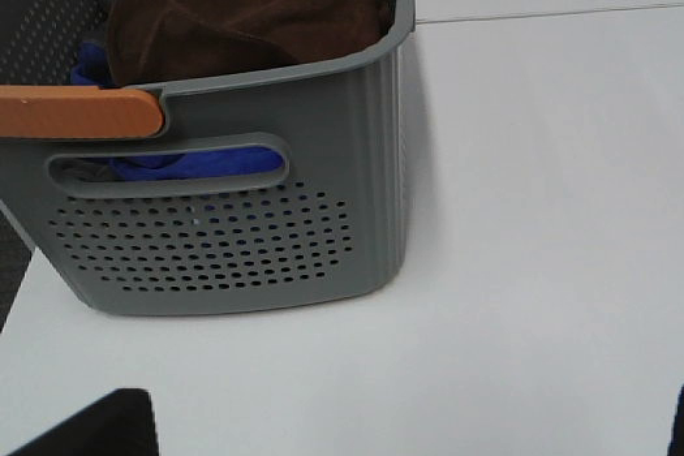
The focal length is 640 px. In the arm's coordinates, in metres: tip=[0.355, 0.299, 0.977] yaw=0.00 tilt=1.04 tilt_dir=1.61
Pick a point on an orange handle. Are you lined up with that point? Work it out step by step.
Orange handle: pixel (68, 112)
Going straight down, the gripper lands: below the picture
Error right in the picture ~ -0.161 m
Error up in the picture ~ 0.189 m
Picture right, in the arm's axes = (cos(yaw), sin(yaw)) = (cos(0.00), sin(0.00)) = (1.000, 0.000)
Picture up, in the arm's axes = (-sin(yaw), cos(yaw)) = (0.000, 1.000)
Move = error right * picture right + error up * picture up = -0.161 * (1.000, 0.000) + 0.189 * (0.000, 1.000) = (-0.161, 0.189) m
Target = tip + move = (0.355, 0.299) + (-0.161, 0.189) = (0.194, 0.488) m
Distance to move = sqrt((-0.161)**2 + 0.189**2) = 0.248 m
Lined up (within 0.02 m)? 0.248 >= 0.02, so no
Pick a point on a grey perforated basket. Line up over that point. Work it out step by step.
Grey perforated basket: pixel (308, 232)
Going straight down, the gripper lands: below the picture
Error right in the picture ~ -0.070 m
Error up in the picture ~ 0.208 m
Picture right, in the arm's axes = (cos(yaw), sin(yaw)) = (cos(0.00), sin(0.00)) = (1.000, 0.000)
Picture up, in the arm's axes = (-sin(yaw), cos(yaw)) = (0.000, 1.000)
Move = error right * picture right + error up * picture up = -0.070 * (1.000, 0.000) + 0.208 * (0.000, 1.000) = (-0.070, 0.208) m
Target = tip + move = (0.355, 0.299) + (-0.070, 0.208) = (0.285, 0.507) m
Distance to move = sqrt((-0.070)**2 + 0.208**2) = 0.219 m
Already lined up (within 0.02 m)? 0.219 >= 0.02, so no
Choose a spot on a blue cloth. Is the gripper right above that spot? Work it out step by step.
Blue cloth: pixel (250, 160)
Going straight down, the gripper lands: below the picture
Error right in the picture ~ -0.090 m
Error up in the picture ~ 0.203 m
Picture right, in the arm's axes = (cos(yaw), sin(yaw)) = (cos(0.00), sin(0.00)) = (1.000, 0.000)
Picture up, in the arm's axes = (-sin(yaw), cos(yaw)) = (0.000, 1.000)
Move = error right * picture right + error up * picture up = -0.090 * (1.000, 0.000) + 0.203 * (0.000, 1.000) = (-0.090, 0.203) m
Target = tip + move = (0.355, 0.299) + (-0.090, 0.203) = (0.265, 0.502) m
Distance to move = sqrt((-0.090)**2 + 0.203**2) = 0.222 m
Lined up (within 0.02 m)? 0.222 >= 0.02, so no
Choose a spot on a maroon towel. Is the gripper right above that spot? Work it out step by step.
Maroon towel: pixel (175, 28)
Going straight down, the gripper lands: below the picture
Error right in the picture ~ -0.169 m
Error up in the picture ~ 0.357 m
Picture right, in the arm's axes = (cos(yaw), sin(yaw)) = (cos(0.00), sin(0.00)) = (1.000, 0.000)
Picture up, in the arm's axes = (-sin(yaw), cos(yaw)) = (0.000, 1.000)
Move = error right * picture right + error up * picture up = -0.169 * (1.000, 0.000) + 0.357 * (0.000, 1.000) = (-0.169, 0.357) m
Target = tip + move = (0.355, 0.299) + (-0.169, 0.357) = (0.186, 0.656) m
Distance to move = sqrt((-0.169)**2 + 0.357**2) = 0.395 m
Lined up (within 0.02 m)? 0.395 >= 0.02, so no
